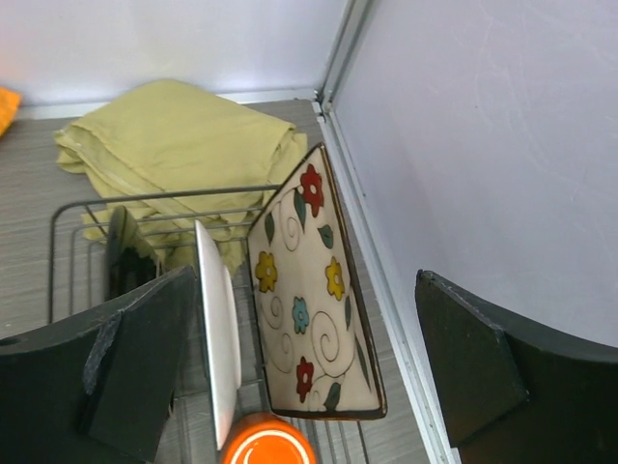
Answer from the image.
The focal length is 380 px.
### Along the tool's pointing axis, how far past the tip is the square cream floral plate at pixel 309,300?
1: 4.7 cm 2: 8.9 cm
2

